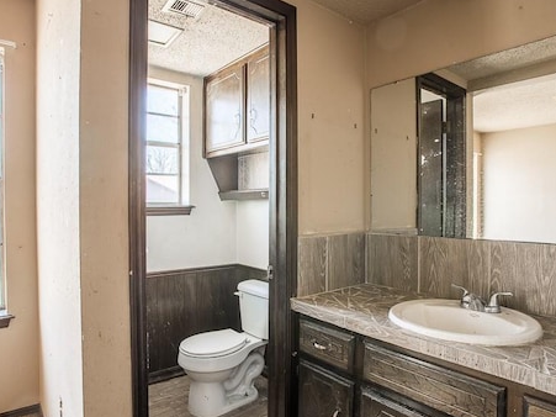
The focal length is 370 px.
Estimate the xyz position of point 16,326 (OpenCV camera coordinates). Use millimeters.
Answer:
(-1543, 695, 2131)

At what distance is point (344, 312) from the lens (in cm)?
160

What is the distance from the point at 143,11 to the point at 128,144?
0.51 m

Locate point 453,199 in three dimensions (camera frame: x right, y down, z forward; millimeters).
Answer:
(859, -44, 1844)

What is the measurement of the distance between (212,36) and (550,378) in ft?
7.56

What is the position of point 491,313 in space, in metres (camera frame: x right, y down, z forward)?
(0.85, 0.42, 1.50)

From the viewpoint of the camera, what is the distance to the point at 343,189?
81.6 inches

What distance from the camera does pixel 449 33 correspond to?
1.81 m

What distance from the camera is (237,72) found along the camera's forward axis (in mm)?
2642

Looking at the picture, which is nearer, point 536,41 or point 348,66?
point 536,41

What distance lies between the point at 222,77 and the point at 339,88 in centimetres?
112

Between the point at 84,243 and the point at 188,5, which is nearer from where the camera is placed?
the point at 84,243

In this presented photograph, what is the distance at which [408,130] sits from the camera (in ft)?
6.66

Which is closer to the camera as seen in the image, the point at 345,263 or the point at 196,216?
the point at 345,263

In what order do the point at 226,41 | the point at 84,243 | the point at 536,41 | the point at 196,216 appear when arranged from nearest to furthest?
1. the point at 84,243
2. the point at 536,41
3. the point at 226,41
4. the point at 196,216

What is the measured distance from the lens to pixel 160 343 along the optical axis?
2.78 m

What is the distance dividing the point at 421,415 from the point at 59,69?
6.30ft

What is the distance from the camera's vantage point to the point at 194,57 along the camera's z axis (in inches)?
103

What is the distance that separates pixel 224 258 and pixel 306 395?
1.56 meters

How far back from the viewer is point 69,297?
136cm

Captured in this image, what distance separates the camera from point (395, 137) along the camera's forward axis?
209 cm

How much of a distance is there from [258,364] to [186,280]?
85 cm

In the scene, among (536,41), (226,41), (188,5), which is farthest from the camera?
(226,41)
